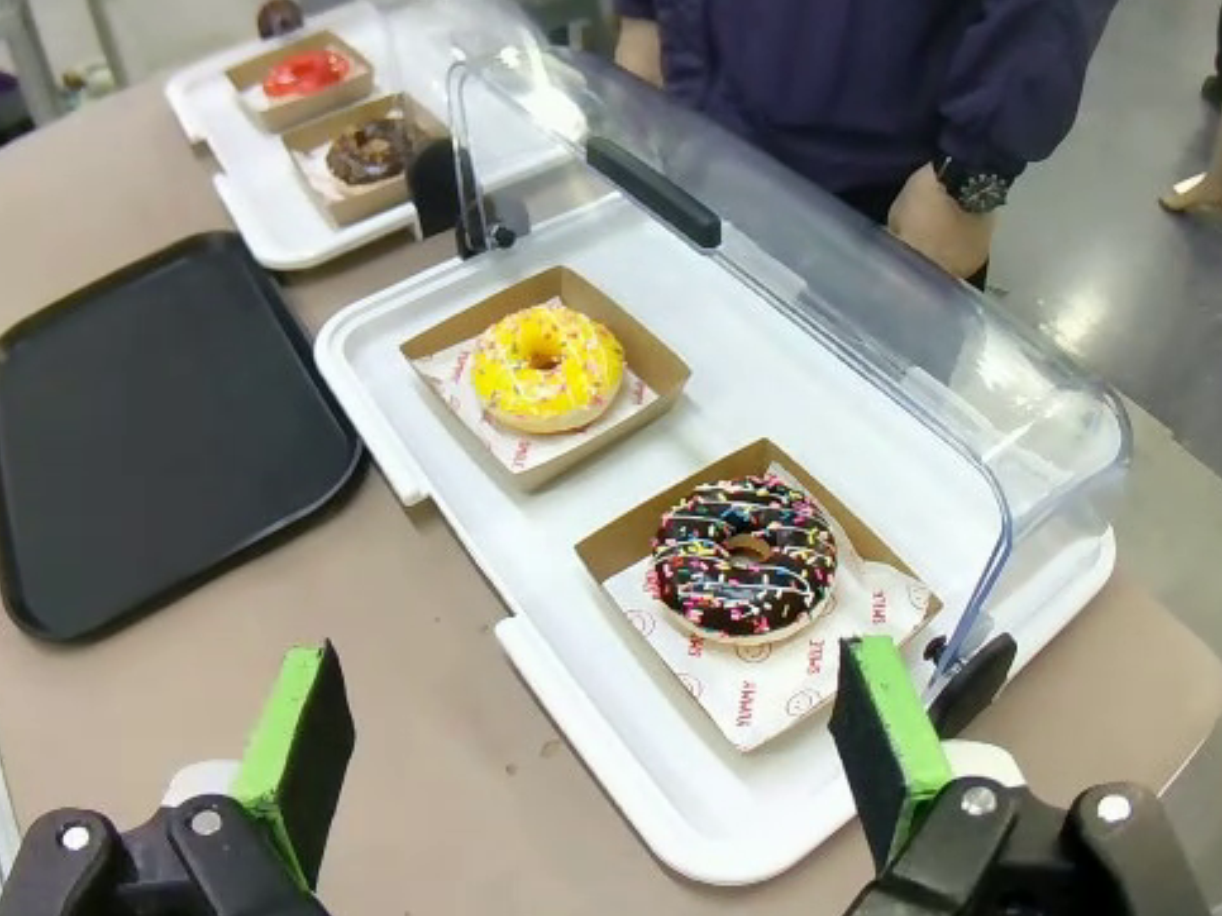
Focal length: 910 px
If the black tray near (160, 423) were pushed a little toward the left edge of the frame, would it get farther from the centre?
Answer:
Yes
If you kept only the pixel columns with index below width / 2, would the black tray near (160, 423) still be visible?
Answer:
Yes
